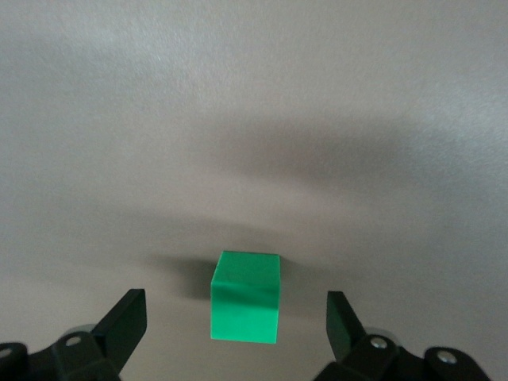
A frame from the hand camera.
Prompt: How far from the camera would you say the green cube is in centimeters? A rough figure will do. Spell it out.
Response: fifteen centimetres

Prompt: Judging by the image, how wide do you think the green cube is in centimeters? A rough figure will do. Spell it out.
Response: three centimetres

